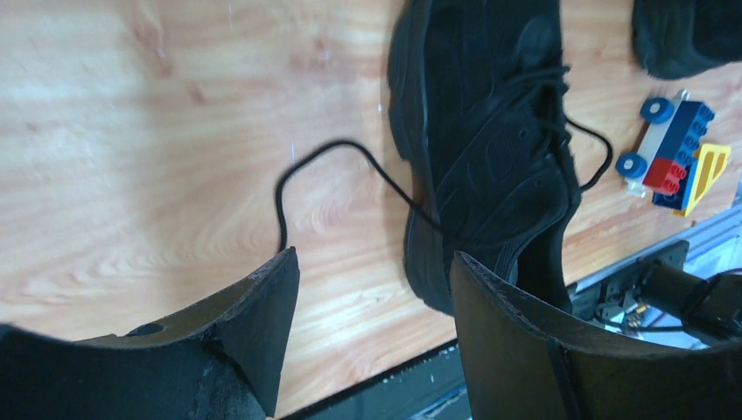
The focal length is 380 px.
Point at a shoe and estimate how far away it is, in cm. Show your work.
Location: (478, 120)
Edges: (410, 163), (568, 147)
Apparent span = sqrt((568 - 410)**2 + (163 - 147)**2) = 159 px
True span ~ 10.1 cm
Depth = focal length * true span / apparent span = 380 * 10.1 / 159 = 24.1 cm
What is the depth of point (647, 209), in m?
0.490
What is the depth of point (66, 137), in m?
0.188
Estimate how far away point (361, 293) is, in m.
0.311
